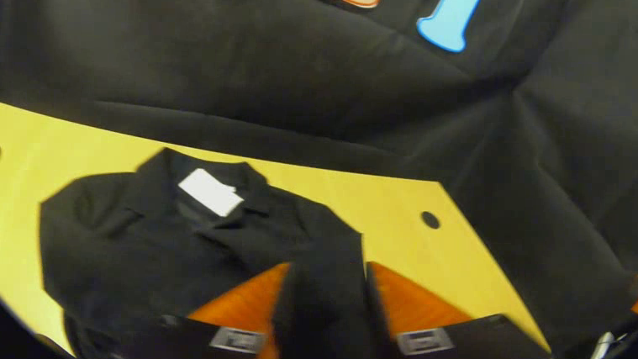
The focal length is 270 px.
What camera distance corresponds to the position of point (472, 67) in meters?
0.561

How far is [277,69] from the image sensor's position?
490mm

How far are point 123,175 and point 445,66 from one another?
28.15 inches

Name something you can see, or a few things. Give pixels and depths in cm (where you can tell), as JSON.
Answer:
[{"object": "yellow table", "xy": [1, 186]}, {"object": "black button-front garment", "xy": [135, 246], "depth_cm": 23.3}, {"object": "white collar label", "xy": [209, 192], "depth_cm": 35.5}]

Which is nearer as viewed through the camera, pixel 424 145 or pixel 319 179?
pixel 319 179

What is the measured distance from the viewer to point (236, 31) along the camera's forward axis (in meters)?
0.402

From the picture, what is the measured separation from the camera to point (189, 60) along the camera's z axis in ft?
1.382

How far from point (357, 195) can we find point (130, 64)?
1.737 feet

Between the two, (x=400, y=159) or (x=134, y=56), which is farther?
(x=400, y=159)

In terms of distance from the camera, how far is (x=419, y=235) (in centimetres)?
43.8

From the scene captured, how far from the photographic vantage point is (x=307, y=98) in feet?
1.863

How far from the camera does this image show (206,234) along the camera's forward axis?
30.0 centimetres

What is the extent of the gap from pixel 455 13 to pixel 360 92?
1.056 ft

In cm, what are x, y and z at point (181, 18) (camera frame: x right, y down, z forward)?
(-25.7, -31.1, 34.9)

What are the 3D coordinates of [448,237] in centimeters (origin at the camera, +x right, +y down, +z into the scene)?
(24.2, 13.5, 45.8)

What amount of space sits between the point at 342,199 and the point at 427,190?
0.764 feet

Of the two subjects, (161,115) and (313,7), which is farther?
(161,115)

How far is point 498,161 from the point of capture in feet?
2.127
